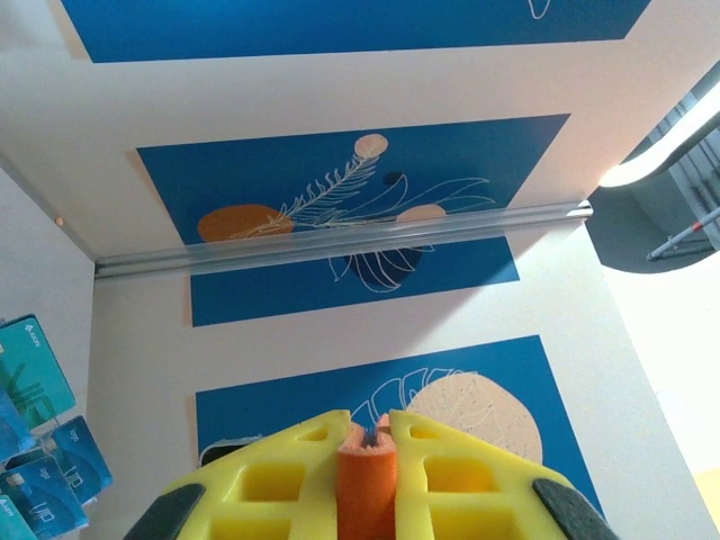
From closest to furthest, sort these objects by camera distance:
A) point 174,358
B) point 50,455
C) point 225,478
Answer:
point 225,478 → point 50,455 → point 174,358

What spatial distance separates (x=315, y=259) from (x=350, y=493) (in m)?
0.779

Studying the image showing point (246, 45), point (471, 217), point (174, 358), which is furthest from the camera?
point (471, 217)

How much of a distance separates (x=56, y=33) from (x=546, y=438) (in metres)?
0.854

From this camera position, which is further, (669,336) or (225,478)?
(669,336)

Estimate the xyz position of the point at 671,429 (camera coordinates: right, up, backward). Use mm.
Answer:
(561, -289, -790)

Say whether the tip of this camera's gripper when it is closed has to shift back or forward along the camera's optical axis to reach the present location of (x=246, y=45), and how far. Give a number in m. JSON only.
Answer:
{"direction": "forward", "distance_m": 0.361}

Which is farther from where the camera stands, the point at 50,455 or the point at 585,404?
the point at 585,404

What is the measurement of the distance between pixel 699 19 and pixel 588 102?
150mm

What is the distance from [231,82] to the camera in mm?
491

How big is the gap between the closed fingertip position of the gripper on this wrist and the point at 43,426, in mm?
347

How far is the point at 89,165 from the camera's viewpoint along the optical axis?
0.555 metres

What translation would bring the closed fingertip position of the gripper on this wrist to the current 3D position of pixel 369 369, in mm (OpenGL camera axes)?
(14, -137, -665)

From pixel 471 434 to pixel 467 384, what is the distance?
0.275 ft

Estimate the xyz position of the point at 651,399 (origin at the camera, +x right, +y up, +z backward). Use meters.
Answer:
(0.538, -0.241, -0.808)

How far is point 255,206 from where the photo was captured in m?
0.713

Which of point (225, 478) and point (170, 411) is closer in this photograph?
point (225, 478)

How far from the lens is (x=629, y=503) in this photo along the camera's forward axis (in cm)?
72.0

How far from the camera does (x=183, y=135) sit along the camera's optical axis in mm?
546

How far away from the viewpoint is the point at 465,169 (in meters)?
0.748

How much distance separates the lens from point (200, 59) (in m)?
0.457

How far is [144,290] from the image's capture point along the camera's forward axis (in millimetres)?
761

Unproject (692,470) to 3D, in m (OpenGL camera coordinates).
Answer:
(0.585, -0.355, -0.773)

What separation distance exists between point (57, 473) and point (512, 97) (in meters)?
0.656

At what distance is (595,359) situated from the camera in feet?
2.716

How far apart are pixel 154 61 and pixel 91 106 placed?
0.095m

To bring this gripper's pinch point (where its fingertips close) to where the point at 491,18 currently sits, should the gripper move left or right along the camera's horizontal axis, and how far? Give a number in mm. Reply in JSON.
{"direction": "right", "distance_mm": 144}
